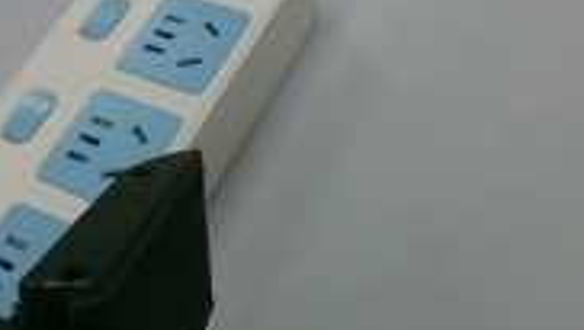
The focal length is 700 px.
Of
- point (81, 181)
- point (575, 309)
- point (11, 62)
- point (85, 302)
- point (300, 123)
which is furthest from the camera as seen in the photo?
point (11, 62)

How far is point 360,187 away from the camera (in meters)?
0.221

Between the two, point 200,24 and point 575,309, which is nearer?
point 575,309

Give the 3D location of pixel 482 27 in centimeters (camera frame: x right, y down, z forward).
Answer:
(6.8, -4.9, 24.1)

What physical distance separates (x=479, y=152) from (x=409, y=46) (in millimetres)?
50

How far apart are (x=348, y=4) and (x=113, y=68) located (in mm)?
88

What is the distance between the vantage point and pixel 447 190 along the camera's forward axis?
21.3 centimetres

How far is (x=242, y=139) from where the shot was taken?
23.4cm

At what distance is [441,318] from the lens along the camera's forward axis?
19.5 cm

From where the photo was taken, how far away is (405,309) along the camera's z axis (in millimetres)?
199

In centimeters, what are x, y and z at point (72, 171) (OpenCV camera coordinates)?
(-6.3, 0.2, 21.1)

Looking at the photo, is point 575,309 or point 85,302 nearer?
point 85,302

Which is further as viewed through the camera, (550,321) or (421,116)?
(421,116)

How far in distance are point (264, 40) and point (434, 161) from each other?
0.067 metres

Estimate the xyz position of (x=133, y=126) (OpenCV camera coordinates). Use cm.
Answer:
(-4.7, -1.2, 21.4)

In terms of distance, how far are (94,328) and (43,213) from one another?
0.144 meters

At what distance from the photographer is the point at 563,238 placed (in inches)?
7.78

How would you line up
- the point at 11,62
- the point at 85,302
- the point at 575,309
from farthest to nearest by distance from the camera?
the point at 11,62, the point at 575,309, the point at 85,302

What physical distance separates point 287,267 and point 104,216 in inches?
5.22

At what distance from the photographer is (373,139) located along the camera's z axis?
0.749ft

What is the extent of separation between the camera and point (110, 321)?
71 mm

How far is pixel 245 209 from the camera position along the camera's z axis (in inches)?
8.89

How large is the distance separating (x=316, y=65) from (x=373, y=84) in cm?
2.3
